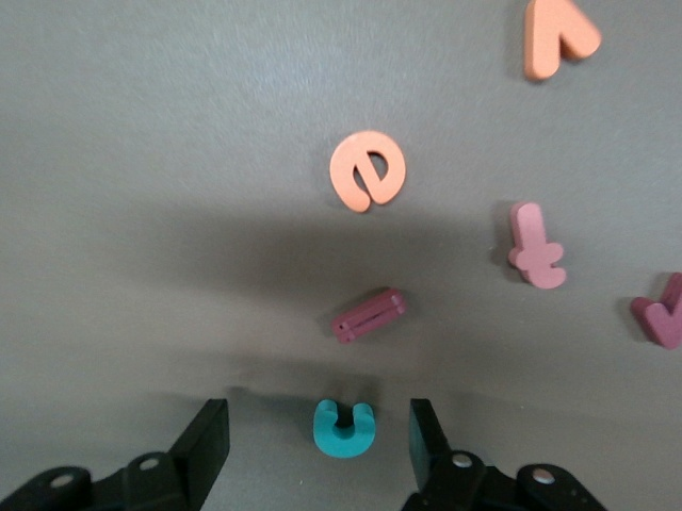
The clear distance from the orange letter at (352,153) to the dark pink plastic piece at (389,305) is 1.2 inches.
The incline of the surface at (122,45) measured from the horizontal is 0 deg.
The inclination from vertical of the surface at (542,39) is 88 deg.
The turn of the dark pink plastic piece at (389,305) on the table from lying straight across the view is 30 deg.
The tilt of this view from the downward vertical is 13 deg.
